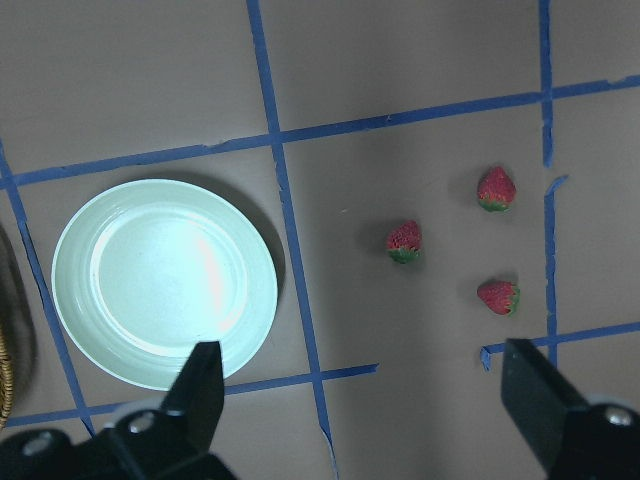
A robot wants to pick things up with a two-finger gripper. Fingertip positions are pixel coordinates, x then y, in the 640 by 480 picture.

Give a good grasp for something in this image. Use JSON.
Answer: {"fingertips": [[474, 171], [510, 207]]}

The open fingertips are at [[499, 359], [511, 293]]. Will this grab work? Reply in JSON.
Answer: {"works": false, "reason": "finger_hits_object"}

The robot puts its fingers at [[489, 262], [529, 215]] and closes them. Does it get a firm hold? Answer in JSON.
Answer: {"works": false, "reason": "misses"}

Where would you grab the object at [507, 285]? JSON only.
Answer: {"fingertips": [[477, 311], [519, 273]]}

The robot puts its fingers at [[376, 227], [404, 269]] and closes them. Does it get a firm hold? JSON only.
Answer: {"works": true}

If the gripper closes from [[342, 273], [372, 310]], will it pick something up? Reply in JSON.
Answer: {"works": false, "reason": "misses"}

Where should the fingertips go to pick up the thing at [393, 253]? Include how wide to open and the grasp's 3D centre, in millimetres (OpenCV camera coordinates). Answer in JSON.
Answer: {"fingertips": [[391, 218], [415, 263]], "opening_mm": 48, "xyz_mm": [68, 2, 423]}

